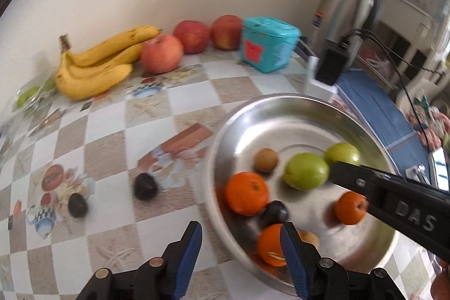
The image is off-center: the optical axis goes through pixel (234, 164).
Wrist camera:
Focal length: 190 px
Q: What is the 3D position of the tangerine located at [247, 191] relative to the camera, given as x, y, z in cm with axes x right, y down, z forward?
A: (0.7, 1.3, 15.9)
